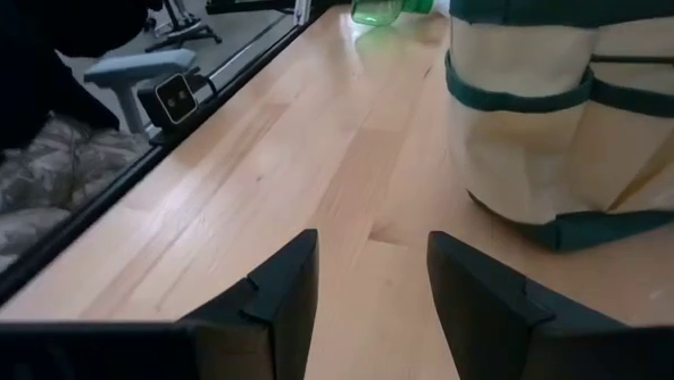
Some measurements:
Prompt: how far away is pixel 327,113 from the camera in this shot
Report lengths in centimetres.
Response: 38 centimetres.

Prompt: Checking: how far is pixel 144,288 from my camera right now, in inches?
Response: 10 inches.

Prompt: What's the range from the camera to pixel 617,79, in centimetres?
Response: 15 centimetres.

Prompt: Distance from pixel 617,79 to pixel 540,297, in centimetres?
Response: 13 centimetres.

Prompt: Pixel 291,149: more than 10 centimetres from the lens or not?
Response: Yes.

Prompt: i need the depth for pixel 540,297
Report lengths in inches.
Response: 3 inches.

